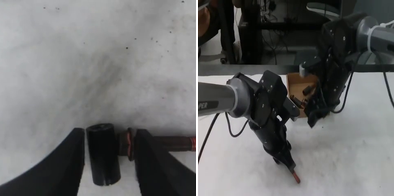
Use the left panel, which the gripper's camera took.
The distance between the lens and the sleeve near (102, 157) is 120 millimeters.
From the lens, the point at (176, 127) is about 139 millimeters away.
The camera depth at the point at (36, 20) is 133 millimeters.
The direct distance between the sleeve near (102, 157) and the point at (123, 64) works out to 62 millimeters.
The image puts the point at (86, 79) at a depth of 136 millimeters.
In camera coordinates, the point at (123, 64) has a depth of 136 millimeters.
